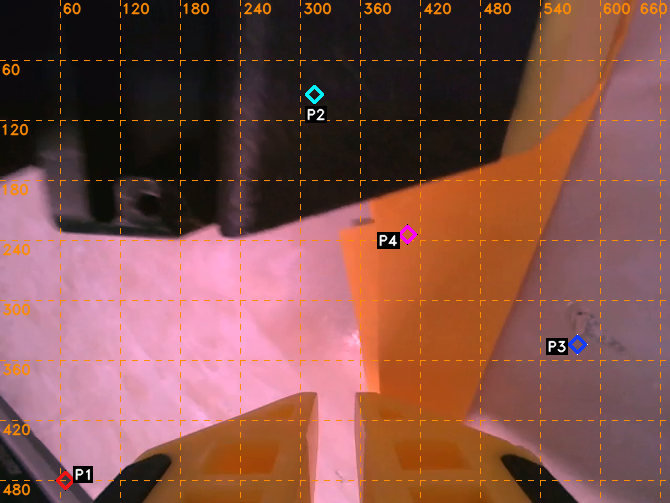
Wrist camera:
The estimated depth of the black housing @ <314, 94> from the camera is 4.2 cm.
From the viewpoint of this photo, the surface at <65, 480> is 26.6 cm away.
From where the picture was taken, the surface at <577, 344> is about 8.3 cm away.
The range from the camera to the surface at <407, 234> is 10.0 cm.
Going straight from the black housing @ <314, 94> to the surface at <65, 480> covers 32.8 cm.
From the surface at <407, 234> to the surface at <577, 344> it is 4.3 cm.
